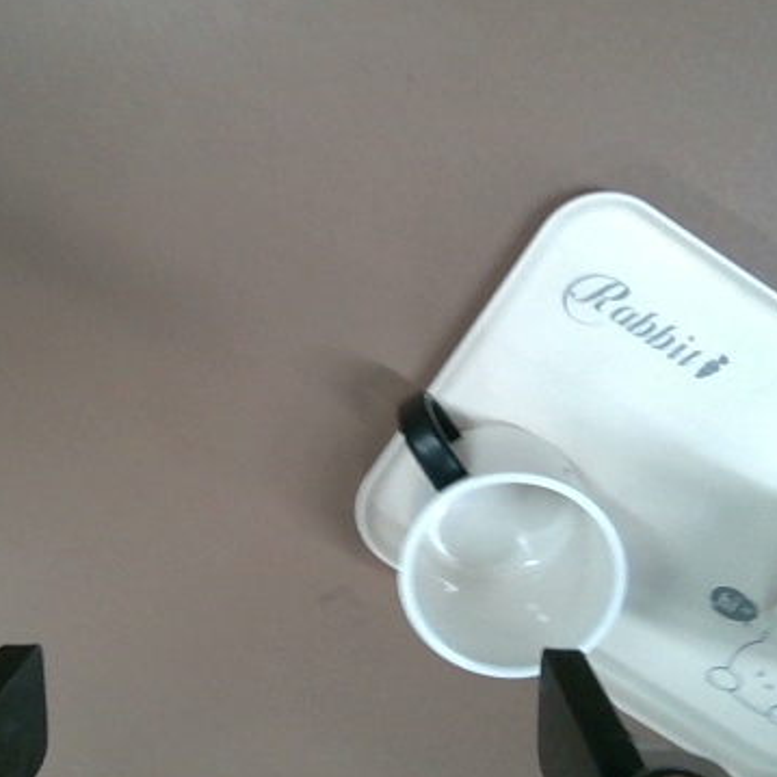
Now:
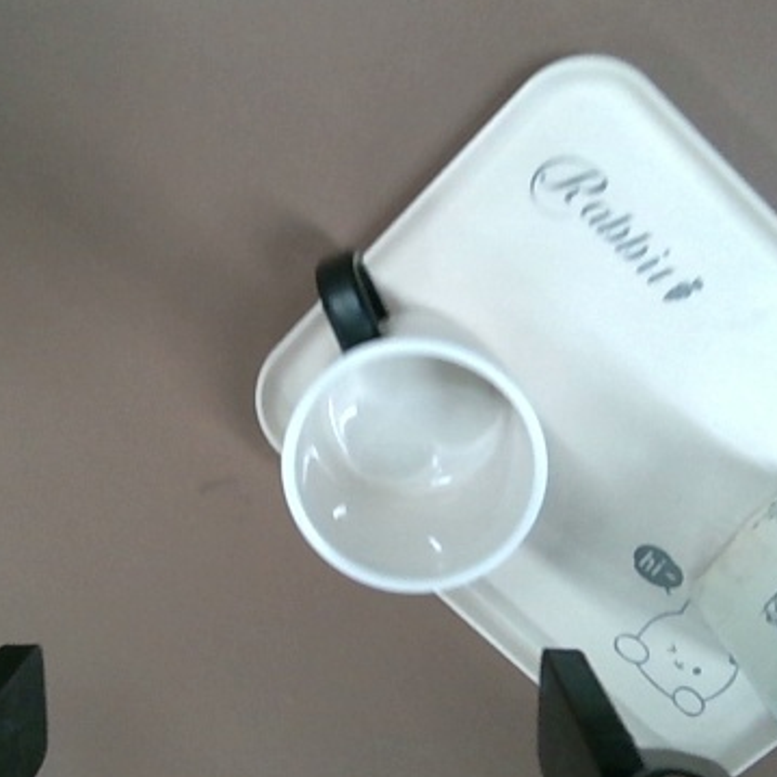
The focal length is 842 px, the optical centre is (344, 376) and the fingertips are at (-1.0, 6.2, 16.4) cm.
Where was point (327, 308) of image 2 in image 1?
[412, 447]
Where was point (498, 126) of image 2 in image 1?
[527, 260]
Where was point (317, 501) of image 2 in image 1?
[431, 605]
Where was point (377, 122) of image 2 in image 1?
[421, 271]
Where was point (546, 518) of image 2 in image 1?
[631, 583]
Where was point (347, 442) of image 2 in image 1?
[444, 544]
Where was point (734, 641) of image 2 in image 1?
out of view
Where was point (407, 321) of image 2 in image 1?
[478, 436]
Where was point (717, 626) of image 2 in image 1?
out of view
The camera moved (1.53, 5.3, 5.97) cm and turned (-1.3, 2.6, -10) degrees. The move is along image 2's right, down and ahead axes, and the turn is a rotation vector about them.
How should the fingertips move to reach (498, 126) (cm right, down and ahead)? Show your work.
Same point in image 1: (527, 260)
Lens distortion: small
Without the rotation = (527, 260) rotated by (1.3, -2.6, 10) degrees = (507, 272)
Disparity in y = 272 - 126 = 146 px
Pixels from centre = 272 - 376 = -104 px
Depth = (focal length * move down - pixels from centre * move ahead) / disparity = (842 * 5.3 - (-104) * 5.97) / 146 = (4462.6 - (-620.88)) / 146 = 5083.48 / 146 = 34.8 cm
Right of the camera = (x - centre x) * depth / focal length = (498 - 344) * 34.8 / 842 = 6.4 cm
Down from the camera = (y - centre y) * depth / focal length = (126 - 376) * 34.8 / 842 = -10.3 cm
From the fingertips = (right, down, depth) - fingertips = (6.4, -10.3, 34.8) - (-1.0, 6.2, 16.4) = (7.4, -16.5, 18.4) cm
Between the fingers? no
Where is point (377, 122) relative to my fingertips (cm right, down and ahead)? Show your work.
Same point in image 1: (421, 271)
Lens distortion: small
Without the rotation = (421, 271) rotated by (1.3, -2.6, 10) degrees = (402, 264)
Disparity in y = 264 - 122 = 142 px
Pixels from centre = 264 - 376 = -112 px
Depth = (focal length * move down - pixels from centre * move ahead) / disparity = (842 * 5.3 - (-112) * 5.97) / 142 = (4462.6 - (-668.64)) / 142 = 5131.24 / 142 = 36.1 cm
Right of the camera = (x - centre x) * depth / focal length = (377 - 344) * 36.1 / 842 = 1.4 cm
Down from the camera = (y - centre y) * depth / focal length = (122 - 376) * 36.1 / 842 = -10.9 cm
From the fingertips = (right, down, depth) - fingertips = (1.4, -10.9, 36.1) - (-1.0, 6.2, 16.4) = (2.4, -17.1, 19.7) cm
Between the fingers? no
